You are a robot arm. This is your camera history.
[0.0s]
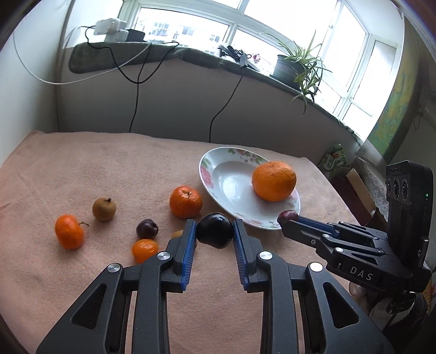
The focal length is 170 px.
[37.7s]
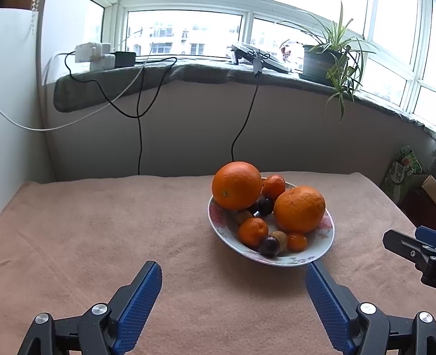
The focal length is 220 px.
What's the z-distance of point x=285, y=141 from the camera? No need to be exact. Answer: Around 58 cm.
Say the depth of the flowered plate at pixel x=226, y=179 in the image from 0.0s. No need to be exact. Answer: Approximately 28 cm.
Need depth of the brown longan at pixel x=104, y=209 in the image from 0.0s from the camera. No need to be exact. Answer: Roughly 16 cm from the viewpoint.
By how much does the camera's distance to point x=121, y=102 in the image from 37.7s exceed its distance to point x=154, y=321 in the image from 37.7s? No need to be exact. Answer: 27 cm behind.
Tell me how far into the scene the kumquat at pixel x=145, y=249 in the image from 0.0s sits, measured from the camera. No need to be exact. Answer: Approximately 14 cm.
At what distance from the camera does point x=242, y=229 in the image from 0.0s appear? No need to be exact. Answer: About 11 cm.
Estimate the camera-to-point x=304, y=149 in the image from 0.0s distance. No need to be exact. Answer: Looks like 71 cm.
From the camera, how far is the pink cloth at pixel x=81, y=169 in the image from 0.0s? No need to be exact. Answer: Roughly 20 cm from the viewpoint.
